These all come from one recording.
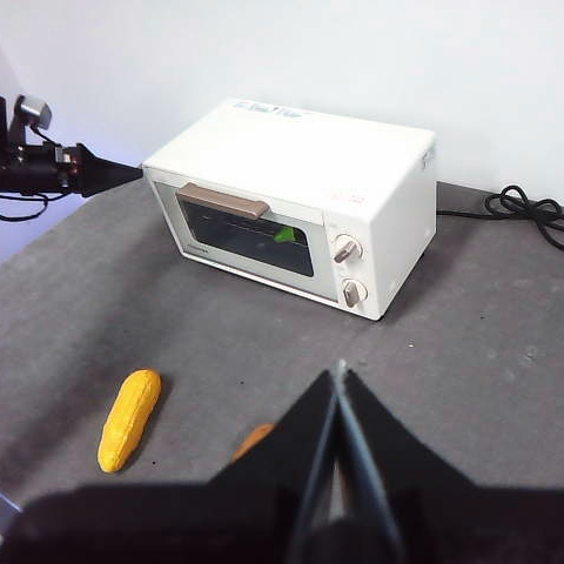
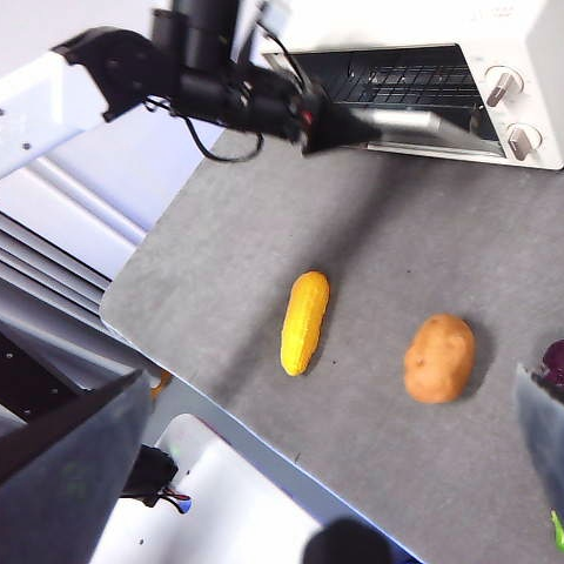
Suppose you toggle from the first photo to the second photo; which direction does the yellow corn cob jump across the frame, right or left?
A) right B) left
A
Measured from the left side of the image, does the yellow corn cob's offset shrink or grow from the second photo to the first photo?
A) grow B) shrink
B
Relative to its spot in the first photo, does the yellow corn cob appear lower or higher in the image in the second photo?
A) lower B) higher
B
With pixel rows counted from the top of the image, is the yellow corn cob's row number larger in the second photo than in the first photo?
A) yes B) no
B
